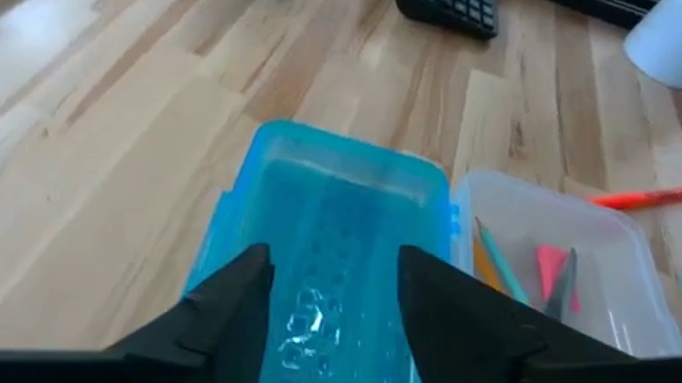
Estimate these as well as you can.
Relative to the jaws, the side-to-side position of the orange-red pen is 26.0 cm right.
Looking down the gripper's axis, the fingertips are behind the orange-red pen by 24.0 cm.
